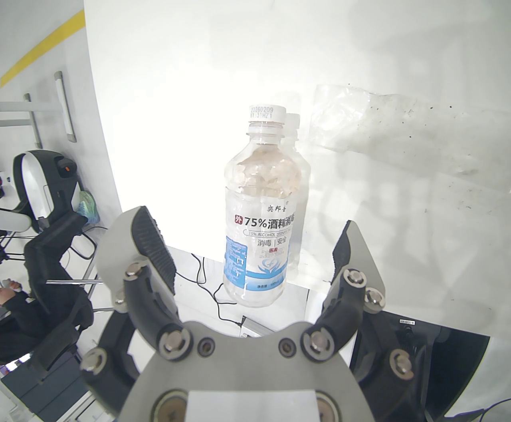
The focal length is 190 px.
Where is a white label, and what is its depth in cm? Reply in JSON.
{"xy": [260, 224], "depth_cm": 15.3}
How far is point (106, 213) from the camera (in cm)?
147.3
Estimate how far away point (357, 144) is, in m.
0.155
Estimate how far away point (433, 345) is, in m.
0.521
